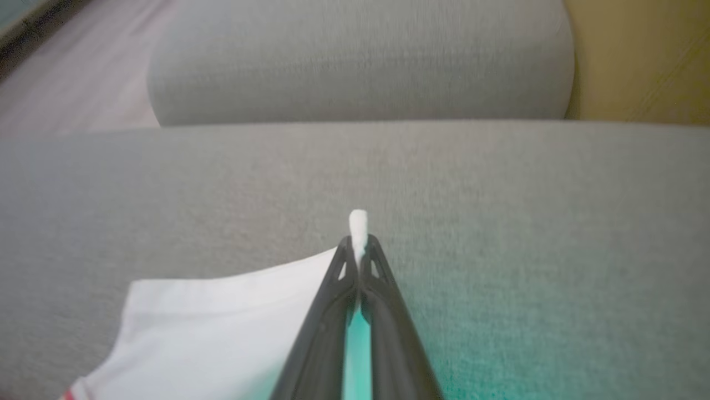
In this image, is the spot at (164, 209) over 10 inches away from the camera? Reply YES or NO.
NO

So how far is the spot at (483, 309) from the spot at (573, 361)?
roughly 1.3 inches

What distance is the spot at (573, 361) from the camera at?
roughly 3.7 inches

Next: depth of the spot at (643, 171) minus depth of the spot at (483, 309).
roughly 0.9 inches

How much is the distance from the spot at (653, 99) to the spot at (650, 256)?
roughly 8.9 inches

Where along the depth axis is the spot at (331, 201), counting from the camera?
roughly 5.9 inches

